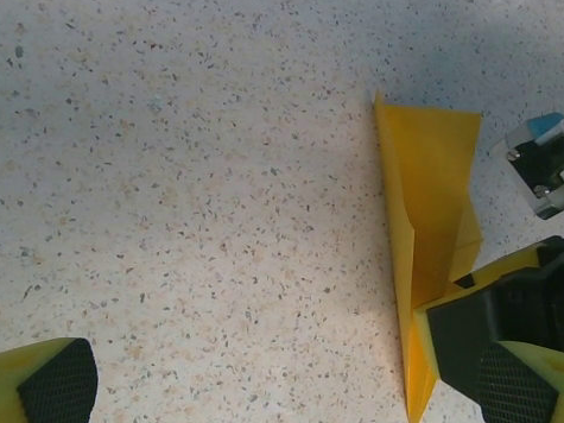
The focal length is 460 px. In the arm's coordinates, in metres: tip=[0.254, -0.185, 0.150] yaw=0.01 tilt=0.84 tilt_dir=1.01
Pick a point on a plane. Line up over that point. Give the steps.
Plane: pixel (429, 207)
Going straight down, the gripper lands at: (131, 321)
Error right in the picture ≈ 0.184 m
Error up in the picture ≈ 0.068 m
Picture right, in the arm's axes = (cos(yaw), sin(yaw)) = (cos(0.01), sin(0.01)) = (1.000, 0.010)
Picture up, in the arm's axes = (-sin(yaw), cos(yaw)) = (-0.010, 1.000)
Move = error right × picture right + error up × picture up = 0.184 × (1.000, 0.010) + 0.068 × (-0.010, 1.000) = (0.183, 0.070) m
Goal = tip + move = (0.254, -0.185) + (0.183, 0.070) = (0.437, -0.115) m
Length of the move = √(0.183² + 0.070²) = 0.196 m
Lined up before the move (within 0.02 m)? 0.196 ≥ 0.02, so no
